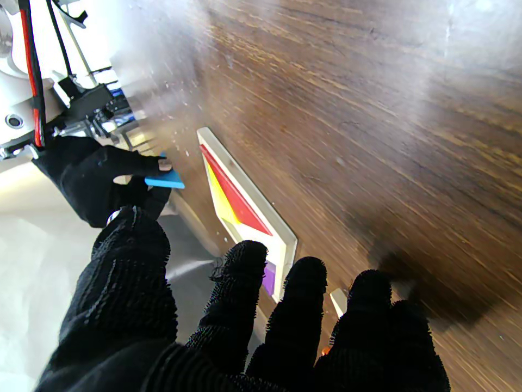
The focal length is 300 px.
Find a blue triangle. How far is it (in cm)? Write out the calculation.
Location: (164, 180)
Edges: (147, 176), (180, 179)
Size in the image = √((180 − 147)² + (179 − 176)²) = 33 px
Physical size ≈ 3.5 cm
Distance from the camera = focal length × physical size / size in the image = 300 × 3.5 / 33 = 31.8 cm
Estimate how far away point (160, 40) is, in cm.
32.9
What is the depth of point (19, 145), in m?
0.27
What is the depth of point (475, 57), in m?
0.08
